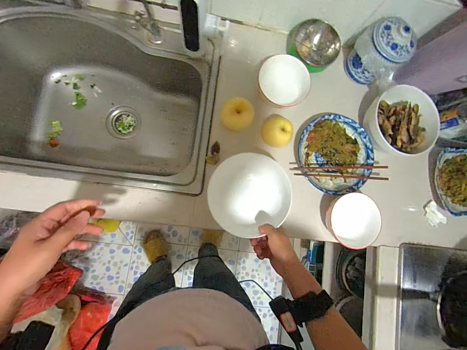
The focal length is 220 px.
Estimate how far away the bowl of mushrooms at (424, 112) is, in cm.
54.4
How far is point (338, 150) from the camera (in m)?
0.537
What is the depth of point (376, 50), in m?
0.488
